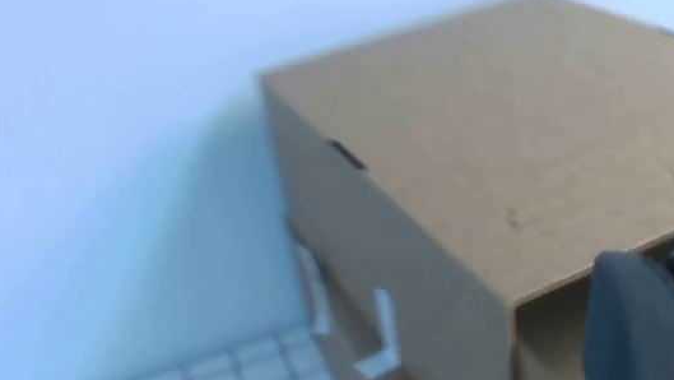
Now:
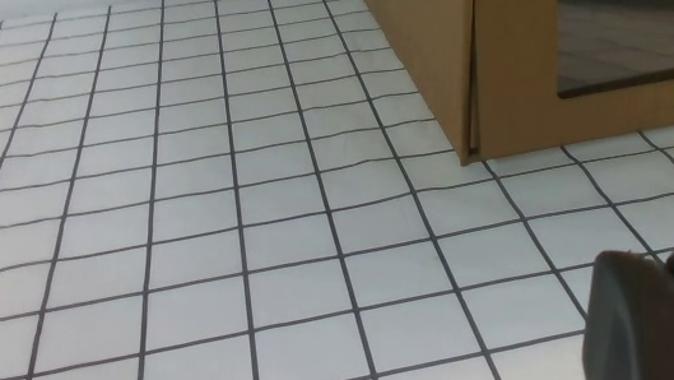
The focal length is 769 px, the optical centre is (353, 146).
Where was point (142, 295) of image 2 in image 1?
out of view
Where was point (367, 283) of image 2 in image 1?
out of view
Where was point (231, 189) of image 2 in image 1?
out of view
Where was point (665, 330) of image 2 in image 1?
on the gripper
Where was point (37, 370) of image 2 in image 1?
out of view
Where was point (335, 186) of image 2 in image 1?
out of view
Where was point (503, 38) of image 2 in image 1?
out of view
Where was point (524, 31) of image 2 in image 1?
out of view
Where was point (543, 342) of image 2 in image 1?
out of view
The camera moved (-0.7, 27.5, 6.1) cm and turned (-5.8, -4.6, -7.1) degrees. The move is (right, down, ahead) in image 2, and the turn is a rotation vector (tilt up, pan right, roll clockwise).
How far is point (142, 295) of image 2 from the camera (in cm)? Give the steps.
In image 1: out of view, so can't triangulate
Depth by eye ~ 30.9 cm
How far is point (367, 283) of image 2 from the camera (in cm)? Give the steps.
In image 1: out of view, so can't triangulate
Depth by eye ~ 30.7 cm
